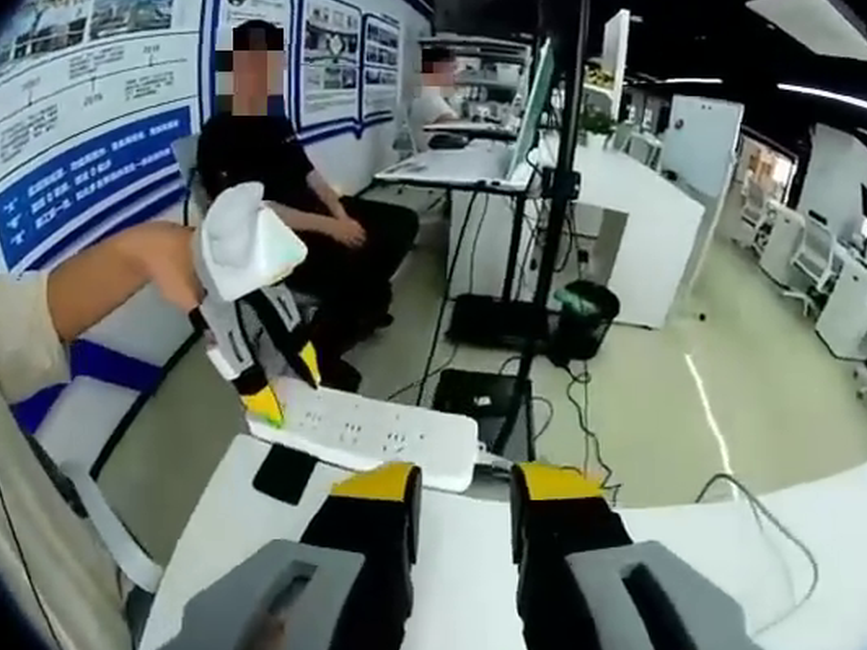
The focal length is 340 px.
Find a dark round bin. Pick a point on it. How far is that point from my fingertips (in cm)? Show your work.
Where the fingertips would meet: pixel (493, 450), depth ≈ 12.8 cm
Dark round bin: pixel (576, 338), depth ≈ 143.0 cm
Ahead = object depth − fingertip depth = 143.0 − 12.8 = 130.2 cm
Right of the fingertips ≈ 46.8 cm
Down from the fingertips ≈ 6.5 cm
Total distance = √(ahead² + right² + down²) = √(130.2² + 46.8² + 6.5²) = 138.5 cm
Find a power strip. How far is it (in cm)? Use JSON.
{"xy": [352, 430], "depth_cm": 28.6}
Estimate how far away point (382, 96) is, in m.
3.069
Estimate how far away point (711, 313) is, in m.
1.926
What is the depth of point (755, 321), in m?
1.898
